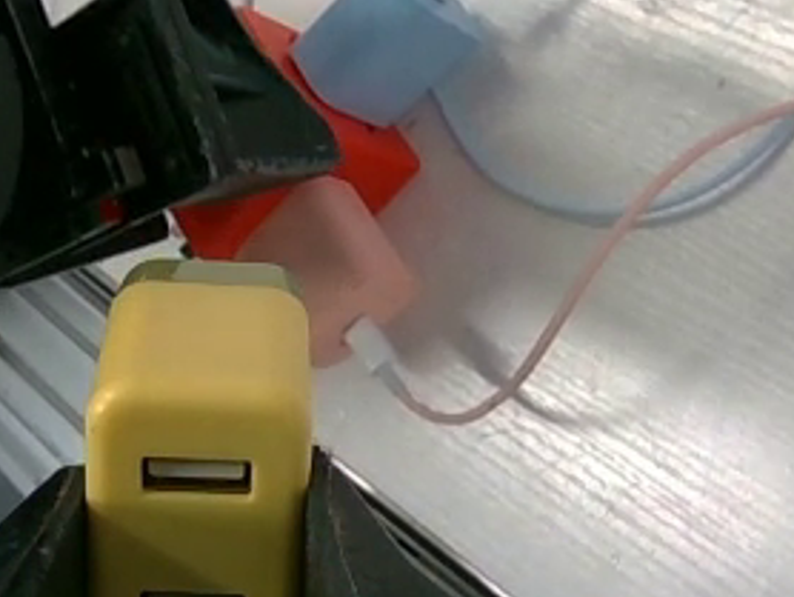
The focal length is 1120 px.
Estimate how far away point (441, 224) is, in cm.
36.2
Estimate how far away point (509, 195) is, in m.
0.347
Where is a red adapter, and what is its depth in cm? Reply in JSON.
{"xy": [375, 155], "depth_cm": 34.6}
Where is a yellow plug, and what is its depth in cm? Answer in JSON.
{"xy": [198, 409], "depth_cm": 12.5}
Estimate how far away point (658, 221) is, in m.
0.316
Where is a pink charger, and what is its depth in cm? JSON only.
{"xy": [318, 238], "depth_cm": 33.0}
